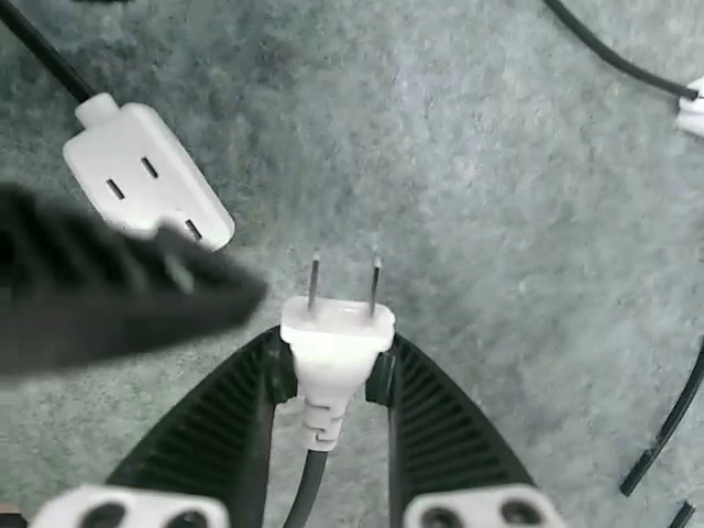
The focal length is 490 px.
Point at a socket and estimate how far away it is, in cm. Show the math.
Pixel: (143, 183)
Edge pixels: (99, 212), (186, 151)
Span in pixels = sqrt((186 - 99)**2 + (212 - 151)**2) = 106 px
Physical span ~ 3.2 cm
Depth = focal length * physical span / span in pixels = 490 * 3.2 / 106 = 14.8 cm
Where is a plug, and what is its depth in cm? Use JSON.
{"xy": [336, 326], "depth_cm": 11.1}
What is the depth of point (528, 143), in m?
0.186
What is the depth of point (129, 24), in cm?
15.3
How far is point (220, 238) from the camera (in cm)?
15.6
